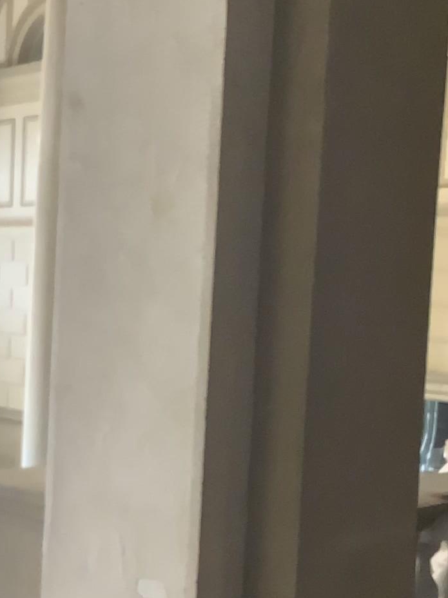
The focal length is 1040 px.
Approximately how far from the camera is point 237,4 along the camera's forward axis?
7.94 feet

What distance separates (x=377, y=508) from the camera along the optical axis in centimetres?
267

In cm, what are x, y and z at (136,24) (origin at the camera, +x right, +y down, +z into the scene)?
(-21, -66, 252)

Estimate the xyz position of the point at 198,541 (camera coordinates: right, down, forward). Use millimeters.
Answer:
(-57, 554, 2347)

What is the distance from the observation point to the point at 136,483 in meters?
2.47

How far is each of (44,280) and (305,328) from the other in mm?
712

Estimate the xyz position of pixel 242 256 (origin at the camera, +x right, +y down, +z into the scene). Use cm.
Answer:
(4, -10, 246)

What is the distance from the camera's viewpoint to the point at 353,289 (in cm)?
253

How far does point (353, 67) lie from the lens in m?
2.49

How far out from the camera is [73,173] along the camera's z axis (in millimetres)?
2662

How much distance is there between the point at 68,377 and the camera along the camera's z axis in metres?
2.62

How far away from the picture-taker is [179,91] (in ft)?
7.92

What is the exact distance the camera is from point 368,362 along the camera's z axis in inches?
103
